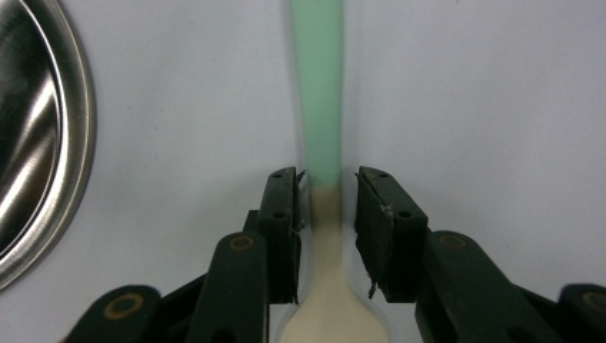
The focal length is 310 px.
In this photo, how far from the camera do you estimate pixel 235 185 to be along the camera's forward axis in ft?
0.376

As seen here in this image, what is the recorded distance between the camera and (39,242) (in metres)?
0.111

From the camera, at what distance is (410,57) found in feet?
0.378

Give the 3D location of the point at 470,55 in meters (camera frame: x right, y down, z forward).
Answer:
(0.063, -0.044, 0.116)

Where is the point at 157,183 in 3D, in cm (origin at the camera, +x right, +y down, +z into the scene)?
(-5.3, 0.4, 11.3)

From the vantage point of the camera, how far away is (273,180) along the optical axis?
92 millimetres

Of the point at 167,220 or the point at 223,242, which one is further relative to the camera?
the point at 167,220

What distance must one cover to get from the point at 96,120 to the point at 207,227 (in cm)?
5.5

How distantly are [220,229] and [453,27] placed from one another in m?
0.115

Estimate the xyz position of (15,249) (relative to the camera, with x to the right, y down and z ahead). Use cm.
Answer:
(-10.3, 2.8, 11.0)

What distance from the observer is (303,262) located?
0.351ft

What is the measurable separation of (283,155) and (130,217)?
0.061 m

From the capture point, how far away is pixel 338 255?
0.343 feet

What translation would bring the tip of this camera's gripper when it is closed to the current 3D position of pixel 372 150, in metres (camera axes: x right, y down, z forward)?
(0.016, -0.015, 0.004)

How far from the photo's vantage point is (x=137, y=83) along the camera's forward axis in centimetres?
11.1

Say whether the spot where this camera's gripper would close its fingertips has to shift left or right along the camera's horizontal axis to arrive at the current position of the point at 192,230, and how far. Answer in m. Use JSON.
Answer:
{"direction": "left", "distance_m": 0.051}

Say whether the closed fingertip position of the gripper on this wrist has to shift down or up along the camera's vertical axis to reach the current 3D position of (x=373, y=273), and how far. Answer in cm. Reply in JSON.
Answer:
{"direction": "down", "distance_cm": 2.0}

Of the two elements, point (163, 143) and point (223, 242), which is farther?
point (163, 143)

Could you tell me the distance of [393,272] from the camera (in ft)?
0.237

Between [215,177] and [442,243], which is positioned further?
[215,177]

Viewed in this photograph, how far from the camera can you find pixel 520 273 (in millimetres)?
124

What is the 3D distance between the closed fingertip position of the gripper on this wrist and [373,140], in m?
0.026

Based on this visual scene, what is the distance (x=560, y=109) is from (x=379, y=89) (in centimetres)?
7.3

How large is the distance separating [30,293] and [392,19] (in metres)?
0.167
